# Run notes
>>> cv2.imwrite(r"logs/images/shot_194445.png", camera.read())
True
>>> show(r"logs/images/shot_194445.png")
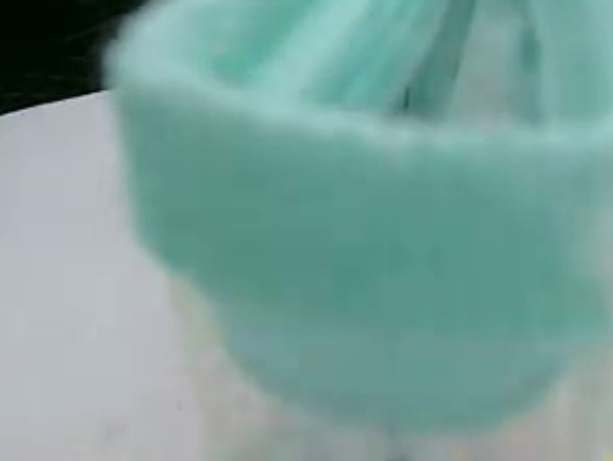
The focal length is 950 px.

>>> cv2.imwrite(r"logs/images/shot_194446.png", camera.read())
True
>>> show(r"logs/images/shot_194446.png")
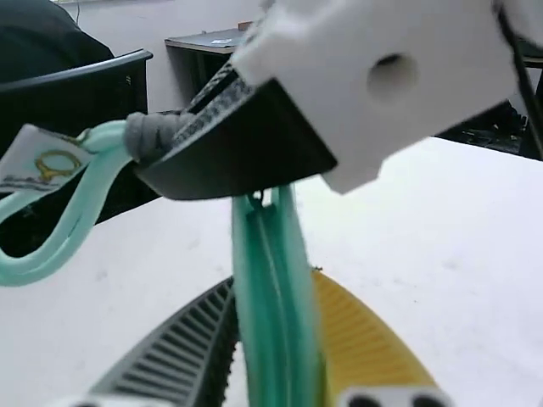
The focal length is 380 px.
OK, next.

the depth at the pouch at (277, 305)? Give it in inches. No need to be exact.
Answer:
The pouch at (277, 305) sits about 4 inches away.
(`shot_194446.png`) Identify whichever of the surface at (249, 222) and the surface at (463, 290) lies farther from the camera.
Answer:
I think the surface at (463, 290).
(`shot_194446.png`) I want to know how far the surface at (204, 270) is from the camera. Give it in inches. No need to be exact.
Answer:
17 inches, roughly.
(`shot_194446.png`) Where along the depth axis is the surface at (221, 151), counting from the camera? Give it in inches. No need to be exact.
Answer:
About 4 inches from the camera.
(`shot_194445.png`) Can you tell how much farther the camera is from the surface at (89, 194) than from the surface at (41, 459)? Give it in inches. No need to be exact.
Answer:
Roughly 4 inches.
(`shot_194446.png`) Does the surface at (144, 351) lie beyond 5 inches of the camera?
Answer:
no
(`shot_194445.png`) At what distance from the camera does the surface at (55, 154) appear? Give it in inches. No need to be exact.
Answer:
17 inches or so.
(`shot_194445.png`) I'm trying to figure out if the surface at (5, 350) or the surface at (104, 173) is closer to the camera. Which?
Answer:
The surface at (5, 350) is closer to the camera.
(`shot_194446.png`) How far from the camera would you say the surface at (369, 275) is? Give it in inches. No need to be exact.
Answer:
Its depth is about 16 inches.
